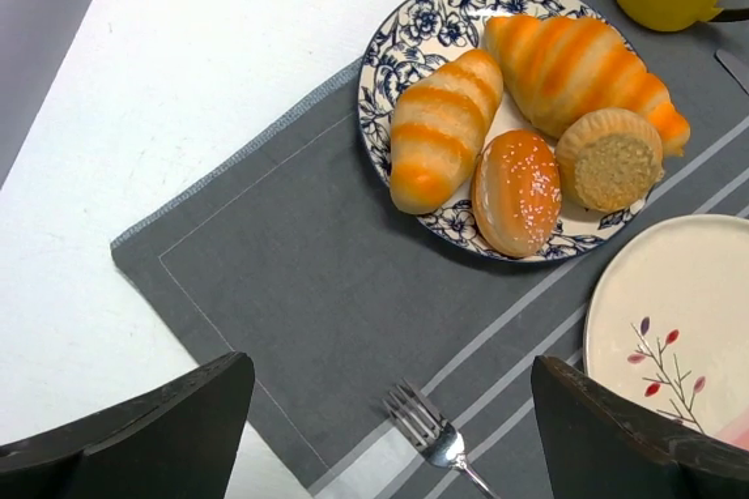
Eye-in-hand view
With respect to the bread roll near (515, 191), does a leftward slide of the gripper in the camera image move it toward it or away from it?

Away from it

Relative to the gripper in the camera image, which side does the bread roll near (515, 191) leave unoccupied, right or left?

Left

